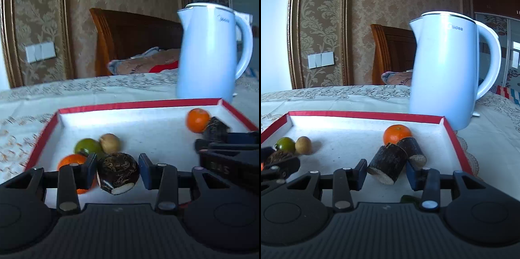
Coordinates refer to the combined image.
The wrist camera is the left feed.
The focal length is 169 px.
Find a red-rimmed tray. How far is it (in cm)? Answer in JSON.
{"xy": [137, 104], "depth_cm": 29.3}
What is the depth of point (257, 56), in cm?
230.6
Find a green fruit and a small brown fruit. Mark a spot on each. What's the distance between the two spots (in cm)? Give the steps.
Green fruit: at (88, 147), depth ≈ 20.1 cm
Small brown fruit: at (110, 143), depth ≈ 21.5 cm
Offset in the image plane ≈ 2.6 cm
Depth offset = 21.5 − 20.1 = 1.4 cm
Straight-line distance = √(offset in the image plane² + depth offset²) = √(2.6² + 1.4²) = 3.0 cm
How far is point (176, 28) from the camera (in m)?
2.029
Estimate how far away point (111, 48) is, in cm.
112.4
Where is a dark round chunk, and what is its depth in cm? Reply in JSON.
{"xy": [118, 172], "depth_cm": 12.9}
